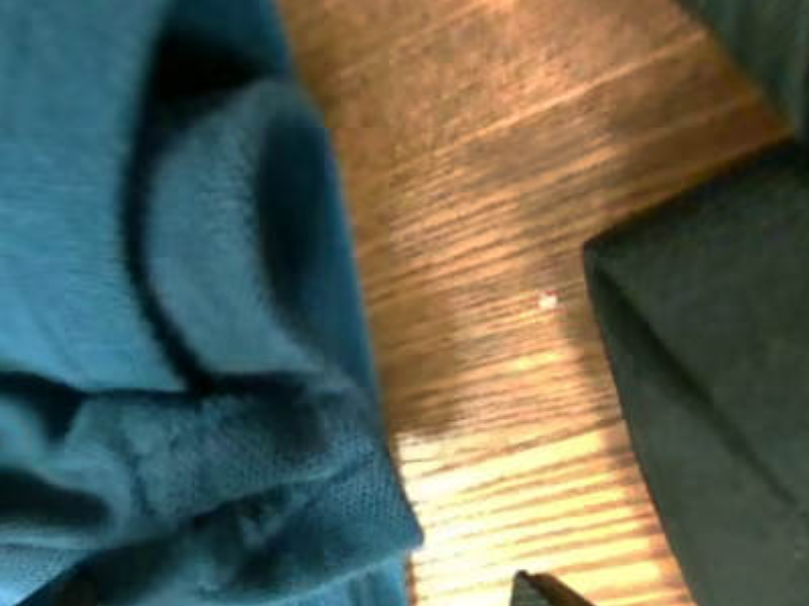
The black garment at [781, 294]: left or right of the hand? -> Right.
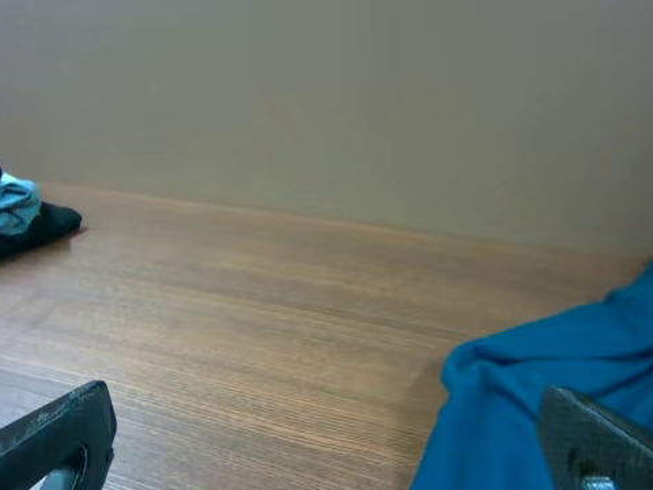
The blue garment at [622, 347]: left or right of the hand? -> Right.
